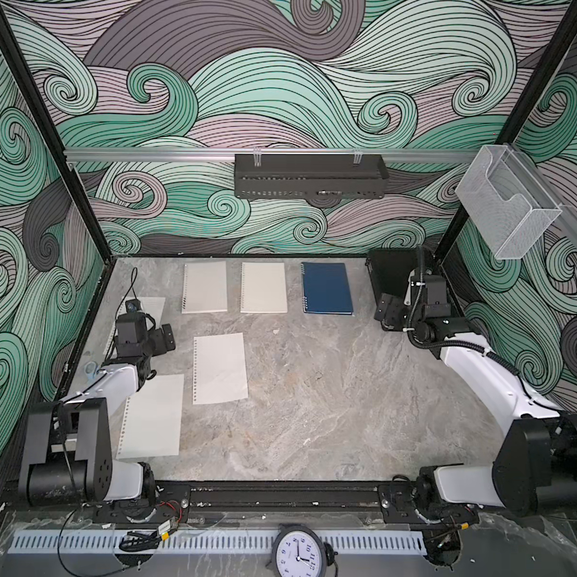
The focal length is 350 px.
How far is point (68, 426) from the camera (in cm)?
48.0
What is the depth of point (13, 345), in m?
0.813
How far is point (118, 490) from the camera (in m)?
0.556
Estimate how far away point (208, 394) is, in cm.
91.1
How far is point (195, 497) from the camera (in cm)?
77.2
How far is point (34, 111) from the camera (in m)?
0.866
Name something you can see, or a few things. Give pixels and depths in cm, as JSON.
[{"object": "near open spiral notebook", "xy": [263, 284], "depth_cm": 115.1}, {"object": "white slotted cable duct", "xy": [18, 543], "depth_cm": 71.0}]
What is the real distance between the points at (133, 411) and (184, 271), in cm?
47.2
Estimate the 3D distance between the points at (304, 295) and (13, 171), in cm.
83.4
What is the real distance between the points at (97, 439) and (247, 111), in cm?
80.2
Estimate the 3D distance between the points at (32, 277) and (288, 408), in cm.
72.4
